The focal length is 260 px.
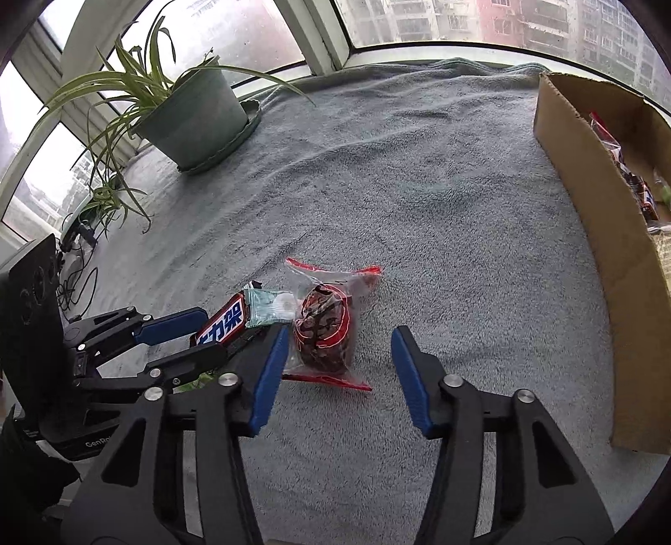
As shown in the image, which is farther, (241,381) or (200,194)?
(200,194)

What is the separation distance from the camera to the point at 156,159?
0.437 m

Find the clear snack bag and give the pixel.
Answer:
[325, 331]

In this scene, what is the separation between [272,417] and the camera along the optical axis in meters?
0.136

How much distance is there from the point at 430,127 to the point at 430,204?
0.291 feet

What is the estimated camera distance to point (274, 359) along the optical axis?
3.62 inches

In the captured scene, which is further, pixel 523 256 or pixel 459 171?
pixel 459 171

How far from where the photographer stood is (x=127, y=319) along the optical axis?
149 millimetres

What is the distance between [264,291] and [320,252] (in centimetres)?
4.6

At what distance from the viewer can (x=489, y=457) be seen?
8.8cm

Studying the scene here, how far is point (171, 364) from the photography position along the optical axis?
0.117 m

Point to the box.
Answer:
(587, 176)

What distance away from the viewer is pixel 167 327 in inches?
5.98

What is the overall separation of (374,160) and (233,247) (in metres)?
0.138

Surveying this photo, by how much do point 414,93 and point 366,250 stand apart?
19.6cm

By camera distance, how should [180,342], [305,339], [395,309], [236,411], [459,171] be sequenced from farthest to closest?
[180,342], [459,171], [395,309], [305,339], [236,411]

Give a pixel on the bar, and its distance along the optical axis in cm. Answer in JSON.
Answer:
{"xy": [224, 321], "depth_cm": 15.4}

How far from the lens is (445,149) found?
17.7 cm

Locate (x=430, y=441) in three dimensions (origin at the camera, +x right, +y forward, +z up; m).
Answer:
(0.048, 0.103, -0.090)

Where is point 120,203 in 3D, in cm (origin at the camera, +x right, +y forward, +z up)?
(-40.9, 34.9, 11.7)
